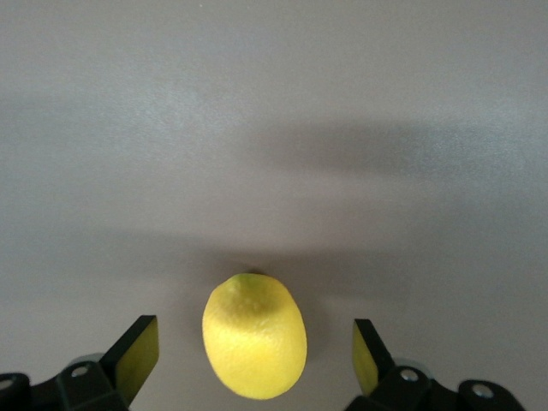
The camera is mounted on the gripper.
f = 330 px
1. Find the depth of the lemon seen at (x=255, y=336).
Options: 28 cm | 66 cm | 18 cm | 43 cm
18 cm
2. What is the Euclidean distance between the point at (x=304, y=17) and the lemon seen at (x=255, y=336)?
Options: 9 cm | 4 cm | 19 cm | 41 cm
19 cm
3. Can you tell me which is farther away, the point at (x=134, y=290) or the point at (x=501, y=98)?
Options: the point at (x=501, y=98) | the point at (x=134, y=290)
the point at (x=134, y=290)
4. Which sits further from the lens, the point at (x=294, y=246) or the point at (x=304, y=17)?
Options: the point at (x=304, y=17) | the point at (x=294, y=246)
the point at (x=294, y=246)
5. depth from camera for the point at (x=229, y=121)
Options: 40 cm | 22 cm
22 cm
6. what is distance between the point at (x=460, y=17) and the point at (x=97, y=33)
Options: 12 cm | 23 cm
23 cm
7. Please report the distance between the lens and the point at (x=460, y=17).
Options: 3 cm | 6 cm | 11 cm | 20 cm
20 cm
